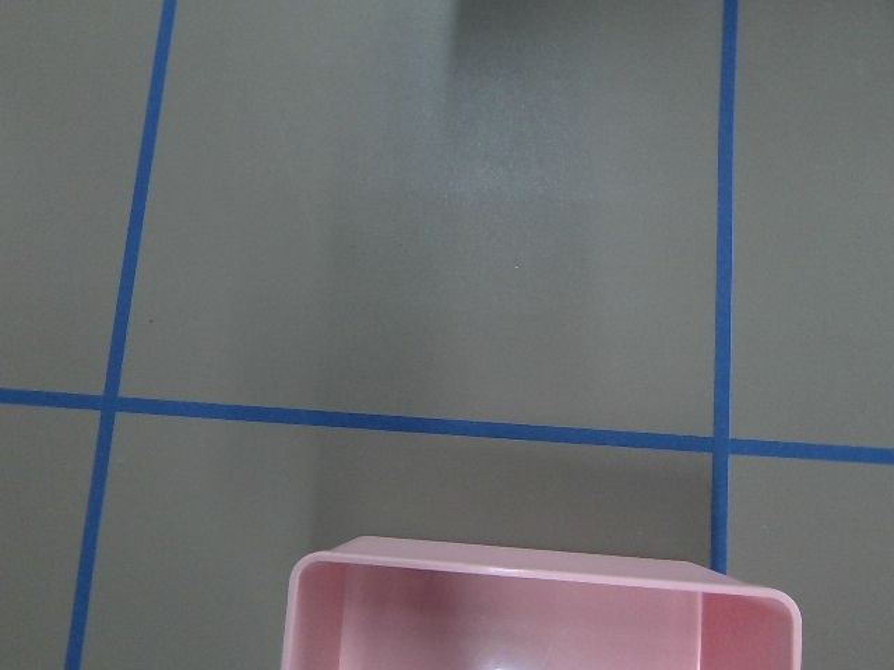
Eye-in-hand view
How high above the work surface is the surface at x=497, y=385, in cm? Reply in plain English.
Measured up from the work surface, the surface at x=497, y=385 is at 0.0 cm.

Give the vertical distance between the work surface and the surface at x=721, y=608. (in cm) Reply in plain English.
The surface at x=721, y=608 is 2.3 cm above the work surface.

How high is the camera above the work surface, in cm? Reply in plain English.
The camera is 42.9 cm above the work surface.

